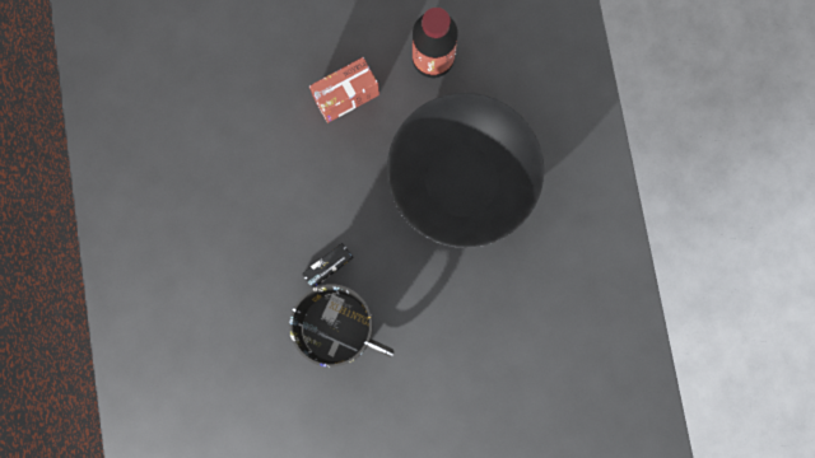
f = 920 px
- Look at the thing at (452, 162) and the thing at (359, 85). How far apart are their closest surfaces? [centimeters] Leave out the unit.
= 5.9
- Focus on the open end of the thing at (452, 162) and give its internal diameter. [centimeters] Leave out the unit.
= 17.3
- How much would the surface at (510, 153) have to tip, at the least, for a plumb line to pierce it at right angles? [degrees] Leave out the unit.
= 44
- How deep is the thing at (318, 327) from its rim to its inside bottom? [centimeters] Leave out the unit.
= 7.6
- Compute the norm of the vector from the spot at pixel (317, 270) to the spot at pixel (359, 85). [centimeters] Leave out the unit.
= 21.9
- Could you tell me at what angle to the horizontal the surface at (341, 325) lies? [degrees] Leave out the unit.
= 0
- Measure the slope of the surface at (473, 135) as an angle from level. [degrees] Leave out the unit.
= 38
